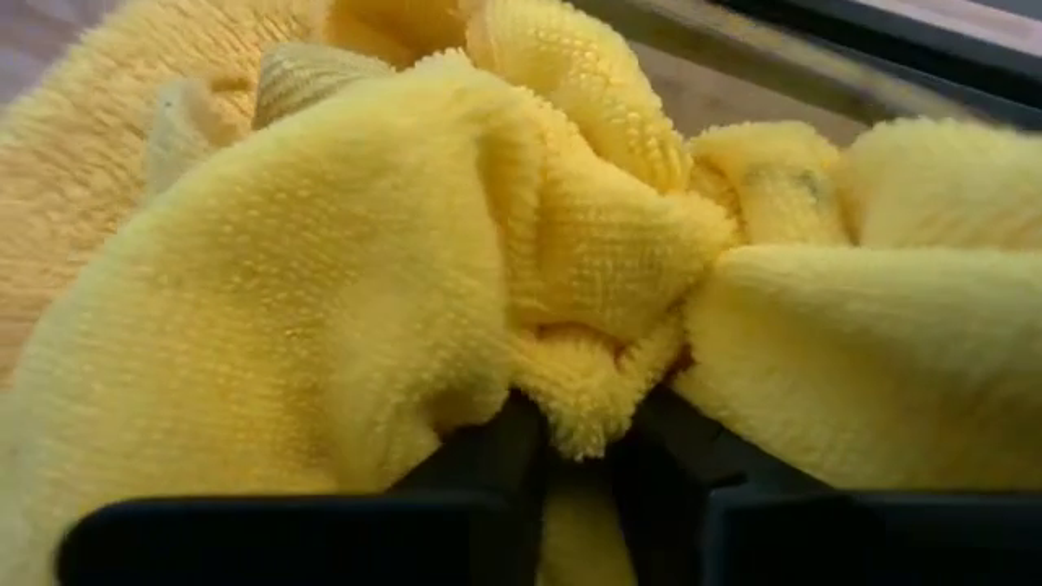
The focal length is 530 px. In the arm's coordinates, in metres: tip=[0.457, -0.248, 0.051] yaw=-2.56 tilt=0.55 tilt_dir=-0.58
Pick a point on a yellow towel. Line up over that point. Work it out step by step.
Yellow towel: pixel (409, 262)
Going straight down, the gripper lands at: (575, 385)
Offset right in the image ≈ -0.014 m
Offset up in the image ≈ 0.017 m
Image right, in the arm's axes = (cos(yaw), sin(yaw)) = (cos(-2.56), sin(-2.56)) = (-0.836, -0.549)
Image up, in the arm's axes = (-sin(yaw), cos(yaw)) = (0.549, -0.836)
Move = offset right × image right + offset up × image up = -0.014 × (-0.836, -0.549) + 0.017 × (0.549, -0.836) = (0.021, -0.007) m
New position = tip + move = (0.457, -0.248) + (0.021, -0.007) = (0.478, -0.255) m
Length of the move = √(0.021² + (-0.007)²) = 0.022 m
Lined up already (within 0.02 m)? 0.022 ≥ 0.02, so no
